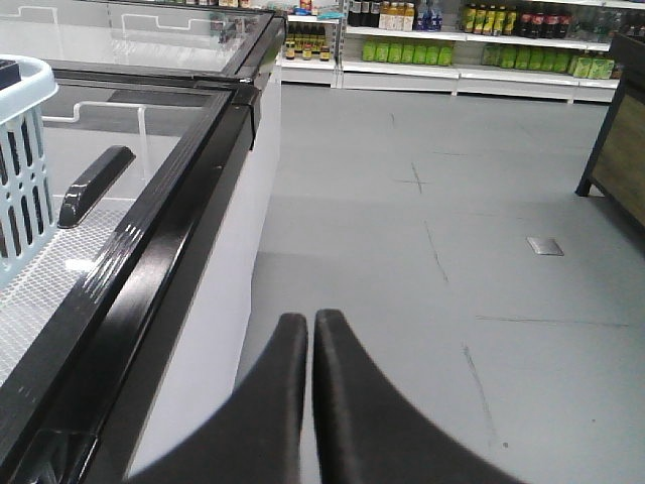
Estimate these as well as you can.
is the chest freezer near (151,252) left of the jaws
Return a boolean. true
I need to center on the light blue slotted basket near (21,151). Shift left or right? left
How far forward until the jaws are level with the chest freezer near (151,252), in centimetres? 30.2
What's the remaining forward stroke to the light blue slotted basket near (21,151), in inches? 11.4
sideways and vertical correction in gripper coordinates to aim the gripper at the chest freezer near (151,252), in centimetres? left: 13.6, then down: 11.7
